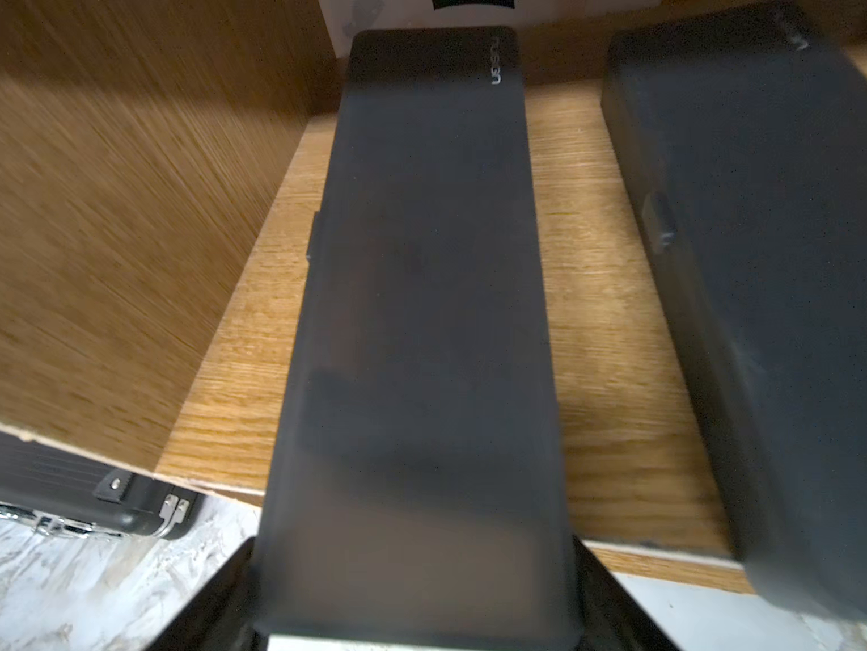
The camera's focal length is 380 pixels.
What movement along the gripper's own three axes takes its tips to the black pencil case at pixel x=426, y=295? A rough figure will do.
Answer: Reaching the black pencil case at pixel x=426, y=295 means the fingers travel 0 inches to the right, 2 inches up and 1 inch forward.
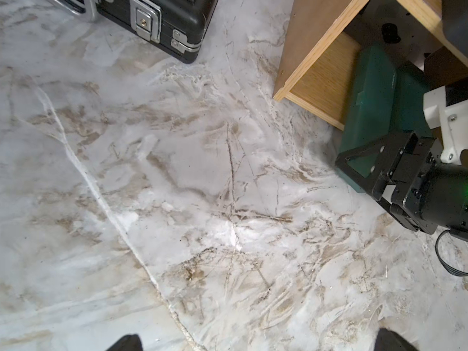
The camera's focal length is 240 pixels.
What movement along the gripper's own three axes takes its tips to the dark green case at pixel x=372, y=95? A rough figure will do.
Answer: Reaching the dark green case at pixel x=372, y=95 means the fingers travel 6 inches to the right, 3 inches up and 12 inches forward.
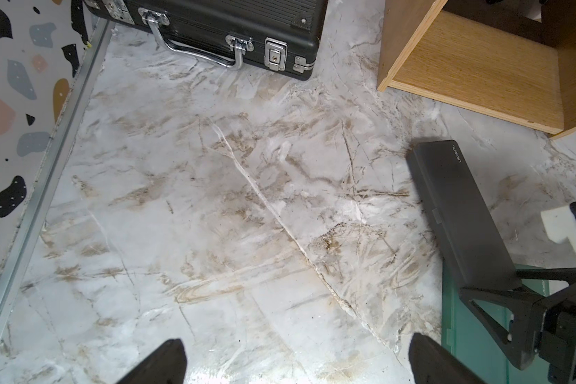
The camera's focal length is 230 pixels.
What movement along the gripper's own three axes takes its tips to the large black briefcase at pixel x=220, y=21? A rough figure will do.
Answer: Reaching the large black briefcase at pixel x=220, y=21 means the fingers travel 3 inches to the left, 6 inches up and 11 inches forward.
